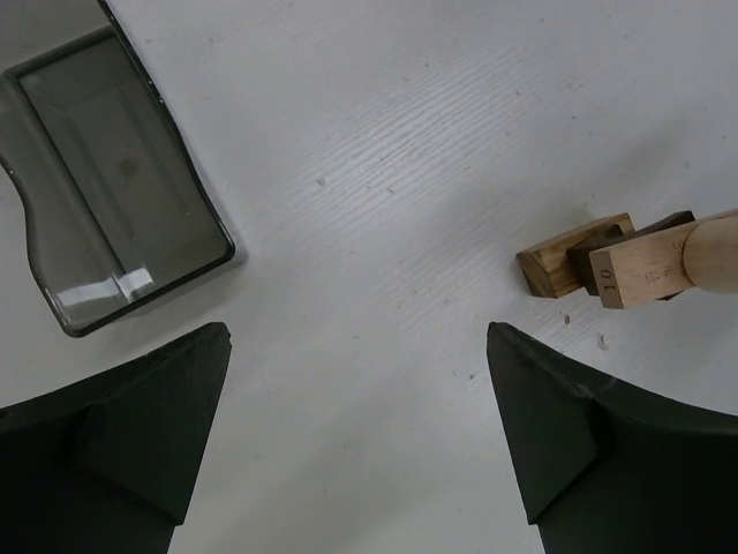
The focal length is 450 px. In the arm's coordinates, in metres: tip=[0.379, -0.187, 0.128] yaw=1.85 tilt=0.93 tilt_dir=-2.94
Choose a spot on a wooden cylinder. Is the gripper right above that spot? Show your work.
Wooden cylinder: at (710, 247)
Spot straight below the gripper: (342, 319)
Gap right in the image ≈ 0.133 m
Gap up in the image ≈ 0.028 m
Image right, in the arm's axes = (cos(yaw), sin(yaw)) = (cos(1.85), sin(1.85)) = (-0.276, 0.961)
Image up, in the arm's axes = (-sin(yaw), cos(yaw)) = (-0.961, -0.276)
Move = gap right × image right + gap up × image up = 0.133 × (-0.276, 0.961) + 0.028 × (-0.961, -0.276) = (-0.064, 0.120) m
Goal = tip + move = (0.379, -0.187) + (-0.064, 0.120) = (0.315, -0.067) m
Distance to move = √((-0.064)² + 0.120²) = 0.136 m
Lined up (within 0.02 m)? 0.136 ≥ 0.02, so no
